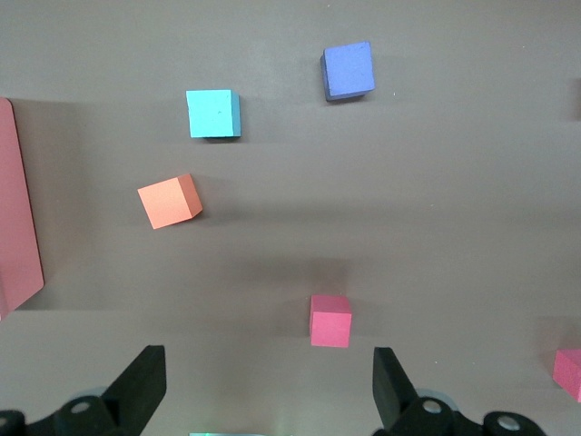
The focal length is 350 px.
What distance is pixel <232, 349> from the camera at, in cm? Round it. 61
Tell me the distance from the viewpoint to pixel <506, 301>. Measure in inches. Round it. 23
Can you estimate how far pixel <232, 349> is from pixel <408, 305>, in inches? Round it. 12
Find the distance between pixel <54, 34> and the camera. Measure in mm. 488
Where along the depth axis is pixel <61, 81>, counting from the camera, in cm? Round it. 50
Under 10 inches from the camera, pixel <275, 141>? No.
